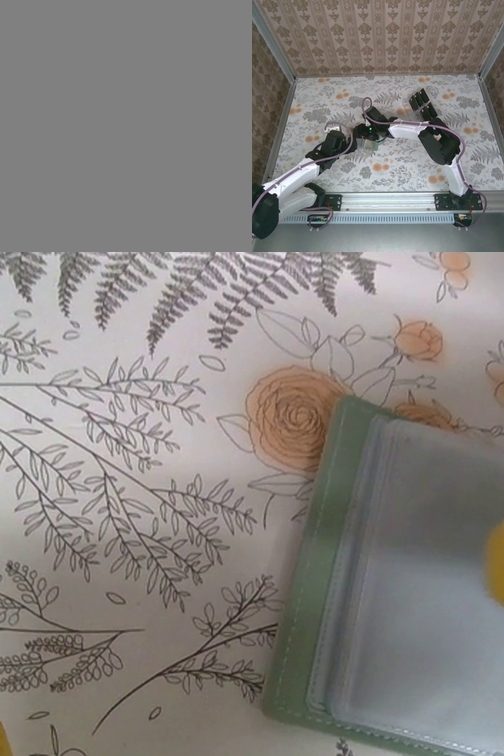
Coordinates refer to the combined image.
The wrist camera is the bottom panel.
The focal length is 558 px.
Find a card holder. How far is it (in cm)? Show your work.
Position in the image: (427, 608)
Endpoints: (404, 750), (483, 444)
Size in pixels = √((483 − 404)² + (750 − 444)²) = 316 px
Real size ≈ 10.1 cm
Distance from the camera = focal length × real size ÷ size in pixels = 558 × 10.1 ÷ 316 = 17.8 cm
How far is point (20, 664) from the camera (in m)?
0.15
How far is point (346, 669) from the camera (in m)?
0.16
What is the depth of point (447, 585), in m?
0.17
